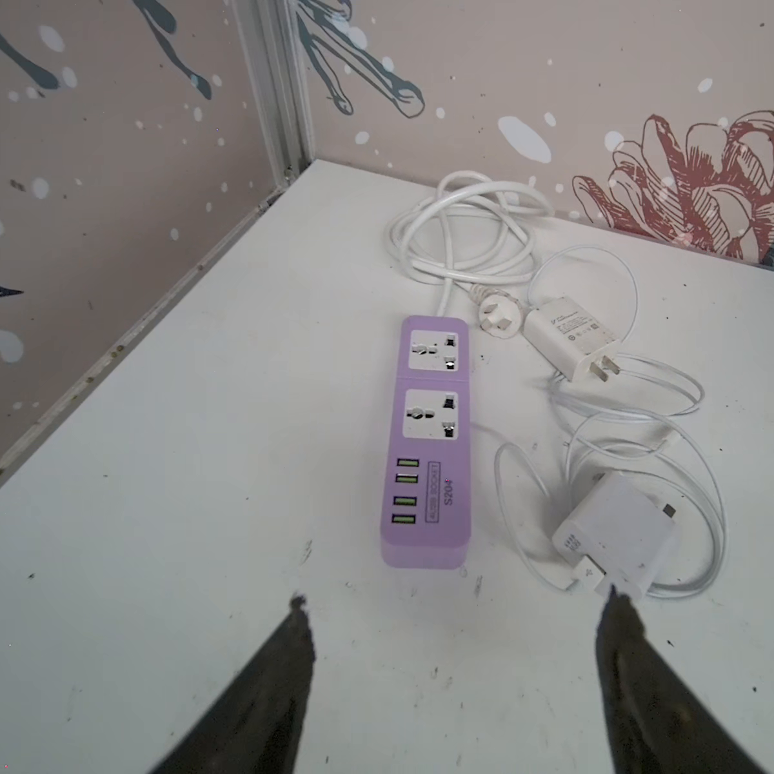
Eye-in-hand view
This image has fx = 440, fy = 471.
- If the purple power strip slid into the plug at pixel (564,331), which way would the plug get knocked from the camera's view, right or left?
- right
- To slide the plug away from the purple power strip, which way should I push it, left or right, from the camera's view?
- right
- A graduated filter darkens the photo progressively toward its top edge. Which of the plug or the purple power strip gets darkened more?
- the plug
